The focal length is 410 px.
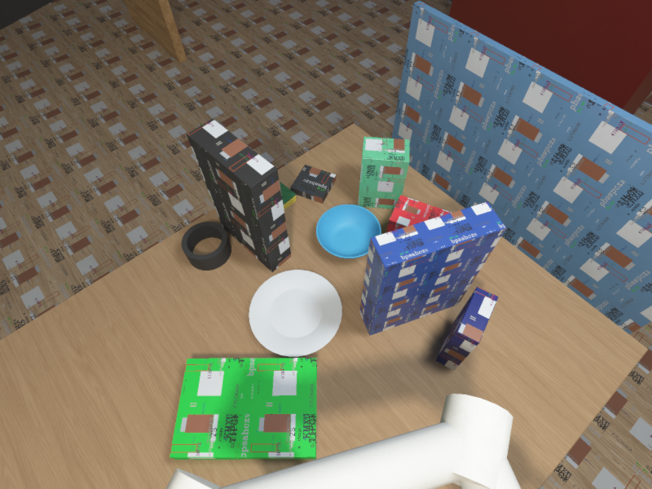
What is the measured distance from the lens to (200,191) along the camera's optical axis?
7.081 feet

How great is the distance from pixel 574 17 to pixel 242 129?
1666mm

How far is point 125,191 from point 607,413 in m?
2.374

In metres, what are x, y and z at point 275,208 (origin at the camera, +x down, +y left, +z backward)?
(-0.067, 0.092, -0.761)

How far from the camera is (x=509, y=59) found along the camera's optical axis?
0.906 m

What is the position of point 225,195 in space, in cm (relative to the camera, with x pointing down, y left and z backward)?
(-9.5, 19.4, -79.6)

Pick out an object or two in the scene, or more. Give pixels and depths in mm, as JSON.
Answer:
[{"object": "plate", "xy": [295, 313], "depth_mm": 855}, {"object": "box", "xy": [313, 183], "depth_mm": 1018}]

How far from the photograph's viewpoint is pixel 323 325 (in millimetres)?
835

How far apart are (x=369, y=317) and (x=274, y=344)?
195 millimetres

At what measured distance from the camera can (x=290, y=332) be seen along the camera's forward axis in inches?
32.83

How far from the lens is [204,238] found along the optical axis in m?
0.959

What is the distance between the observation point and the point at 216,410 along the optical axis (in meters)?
0.726

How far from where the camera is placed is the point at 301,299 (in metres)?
0.872

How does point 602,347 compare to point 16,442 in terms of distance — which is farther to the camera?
point 602,347

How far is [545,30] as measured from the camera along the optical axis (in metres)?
1.661

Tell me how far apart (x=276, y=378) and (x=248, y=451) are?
12.5 centimetres

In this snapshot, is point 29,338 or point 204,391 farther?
point 29,338
